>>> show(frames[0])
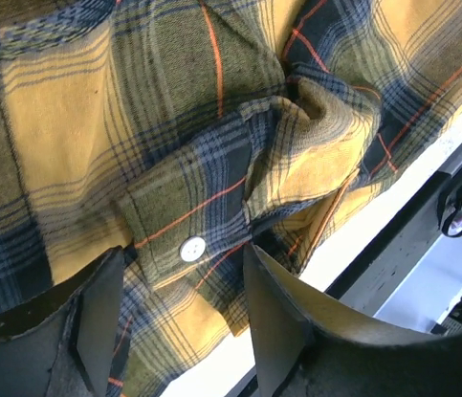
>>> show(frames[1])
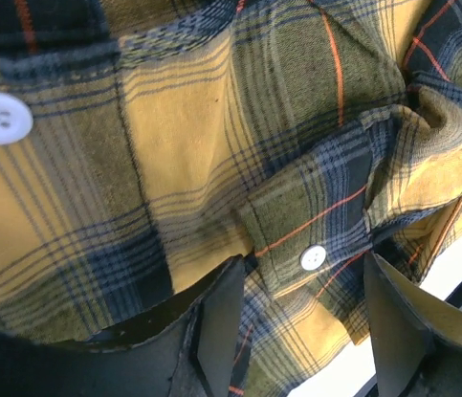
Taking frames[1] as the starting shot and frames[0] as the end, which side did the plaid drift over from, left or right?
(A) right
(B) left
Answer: (A)
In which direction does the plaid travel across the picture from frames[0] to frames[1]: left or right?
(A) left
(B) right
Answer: (B)
